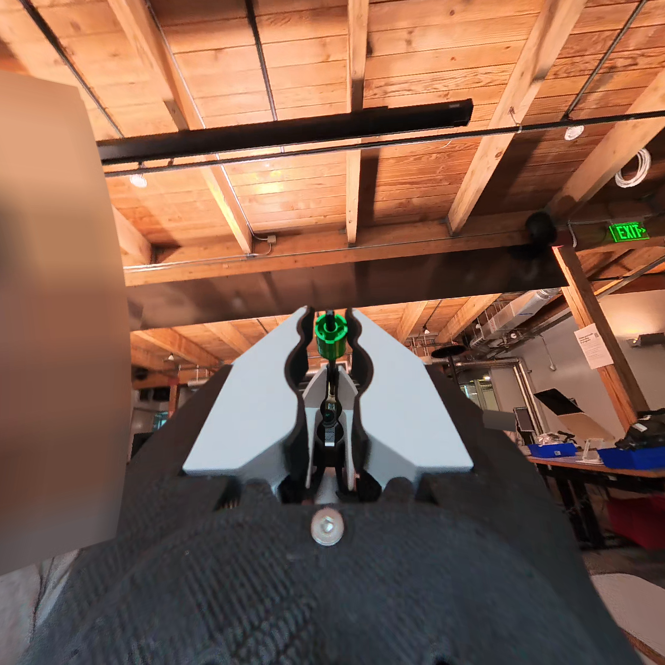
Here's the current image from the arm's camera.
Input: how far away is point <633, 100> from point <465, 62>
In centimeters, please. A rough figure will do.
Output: 162 centimeters
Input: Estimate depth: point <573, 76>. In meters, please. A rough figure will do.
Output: 2.16 meters
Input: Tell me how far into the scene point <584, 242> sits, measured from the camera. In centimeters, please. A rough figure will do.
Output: 327 centimeters
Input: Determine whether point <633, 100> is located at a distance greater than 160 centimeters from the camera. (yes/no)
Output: yes
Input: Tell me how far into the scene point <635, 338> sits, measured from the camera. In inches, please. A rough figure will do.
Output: 192 inches
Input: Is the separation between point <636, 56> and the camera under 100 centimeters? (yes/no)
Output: no
